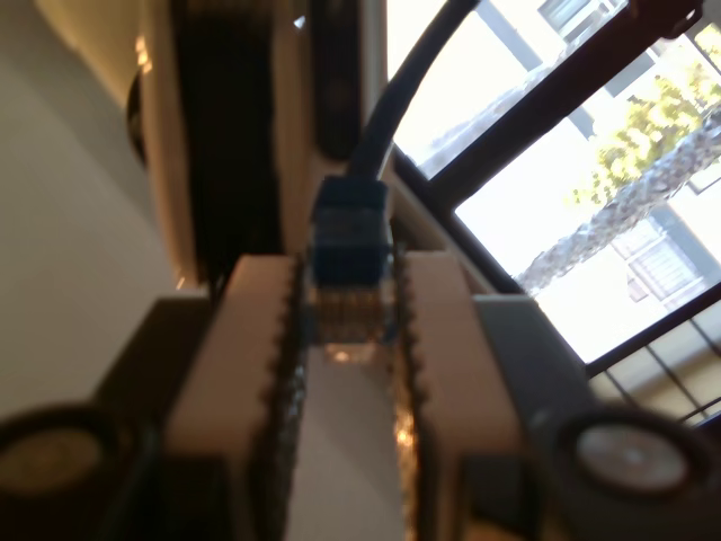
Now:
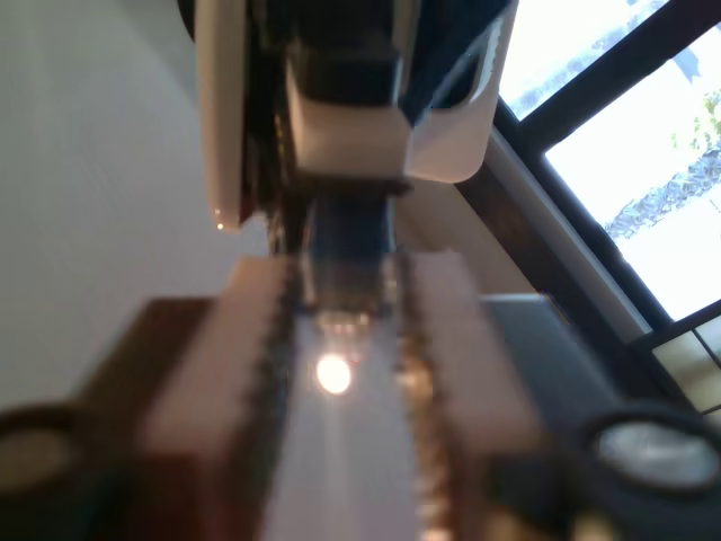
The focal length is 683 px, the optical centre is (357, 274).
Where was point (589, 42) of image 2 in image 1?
[491, 105]
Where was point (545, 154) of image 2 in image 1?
[455, 211]
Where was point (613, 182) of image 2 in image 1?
[523, 235]
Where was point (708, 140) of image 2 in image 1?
[608, 194]
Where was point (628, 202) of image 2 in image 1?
[538, 254]
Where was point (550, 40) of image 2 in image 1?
[455, 104]
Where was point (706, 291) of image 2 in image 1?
[616, 335]
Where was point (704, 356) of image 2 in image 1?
[619, 395]
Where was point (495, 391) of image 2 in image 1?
moved
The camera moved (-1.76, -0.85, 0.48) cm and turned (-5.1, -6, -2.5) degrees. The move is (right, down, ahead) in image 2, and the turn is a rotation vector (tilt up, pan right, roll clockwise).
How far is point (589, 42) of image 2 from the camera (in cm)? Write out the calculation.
Match in image 1: (491, 105)
Lens distortion: small
Corrected for the turn = (491, 105) rotated by (5.1, 6, 2.5) degrees = (581, 41)
Shift in x = 581 - 589 = -8 px, too small to triangulate
Depth: about 229.6 cm
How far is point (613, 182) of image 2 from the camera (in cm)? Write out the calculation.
Match in image 1: (523, 235)
Lens distortion: small
Corrected for the turn = (523, 235) rotated by (5.1, 6, 2.5) degrees = (606, 180)
Shift in x = 606 - 613 = -7 px, too small to triangulate
Depth: about 252.2 cm
